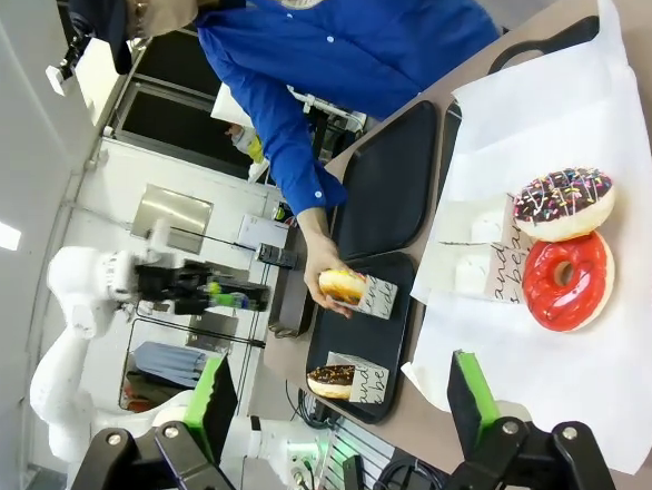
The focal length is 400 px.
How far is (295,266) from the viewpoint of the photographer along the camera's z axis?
109.1 centimetres

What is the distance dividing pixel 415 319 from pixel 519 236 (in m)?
0.225

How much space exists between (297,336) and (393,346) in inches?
16.09

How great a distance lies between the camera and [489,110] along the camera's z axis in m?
0.472

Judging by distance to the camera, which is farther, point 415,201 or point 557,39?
point 415,201

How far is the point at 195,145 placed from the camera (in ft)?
11.825

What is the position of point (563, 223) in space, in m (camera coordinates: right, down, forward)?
(0.180, -0.017, 0.269)

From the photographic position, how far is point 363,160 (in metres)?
0.858

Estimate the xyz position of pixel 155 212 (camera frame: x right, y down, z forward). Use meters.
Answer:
(-1.519, -0.294, 3.361)

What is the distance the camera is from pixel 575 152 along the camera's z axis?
0.339m

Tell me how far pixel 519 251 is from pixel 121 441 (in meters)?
0.364

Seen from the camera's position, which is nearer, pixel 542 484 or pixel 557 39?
pixel 542 484

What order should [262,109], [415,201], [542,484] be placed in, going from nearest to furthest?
[542,484]
[415,201]
[262,109]

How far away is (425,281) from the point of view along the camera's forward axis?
19.00 inches

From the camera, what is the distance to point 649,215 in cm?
24.5

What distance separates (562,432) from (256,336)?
3190 mm

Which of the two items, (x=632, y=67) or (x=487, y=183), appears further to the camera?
(x=487, y=183)

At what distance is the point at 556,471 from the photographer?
0.080m

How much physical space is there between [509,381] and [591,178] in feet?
0.669

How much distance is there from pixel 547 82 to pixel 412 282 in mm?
331

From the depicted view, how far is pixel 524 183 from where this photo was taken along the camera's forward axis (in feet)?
1.314

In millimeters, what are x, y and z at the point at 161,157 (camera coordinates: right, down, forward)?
(-1500, -800, 3420)

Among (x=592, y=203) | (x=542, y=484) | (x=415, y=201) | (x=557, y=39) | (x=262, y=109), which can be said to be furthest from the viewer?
(x=262, y=109)
